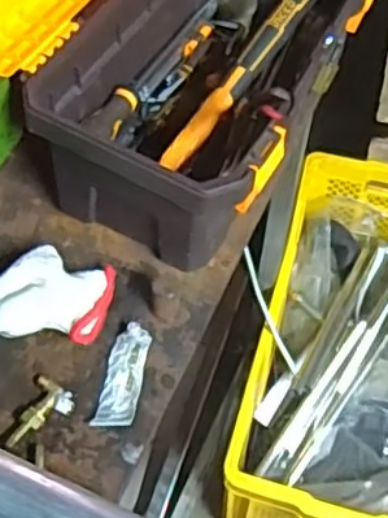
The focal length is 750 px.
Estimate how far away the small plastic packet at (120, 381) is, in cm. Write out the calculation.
Edges: (138, 323), (109, 428)
Physical size ≈ 9.4 cm
Size in pixels = √((138 - 109)² + (428 - 323)²) = 109 px
Depth = focal length · physical size / size in pixels = 750 · 9.4 / 109 = 64.7 cm
